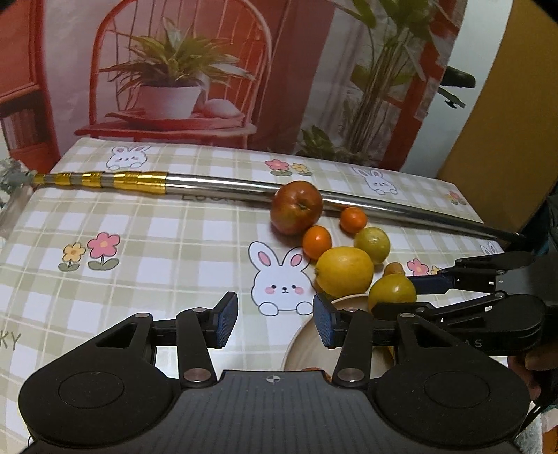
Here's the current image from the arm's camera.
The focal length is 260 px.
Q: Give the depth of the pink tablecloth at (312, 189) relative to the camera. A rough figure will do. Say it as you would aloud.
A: Not found
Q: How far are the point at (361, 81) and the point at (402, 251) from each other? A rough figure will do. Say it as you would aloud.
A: Forty-six centimetres
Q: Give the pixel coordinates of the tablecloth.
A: (140, 251)
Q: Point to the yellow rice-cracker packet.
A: Can't see any yellow rice-cracker packet
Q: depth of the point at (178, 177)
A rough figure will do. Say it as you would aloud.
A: Thirty-two centimetres
